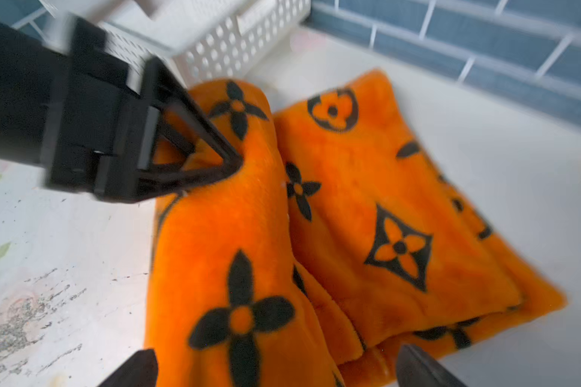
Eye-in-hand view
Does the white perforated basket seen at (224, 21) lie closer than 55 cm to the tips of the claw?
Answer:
Yes
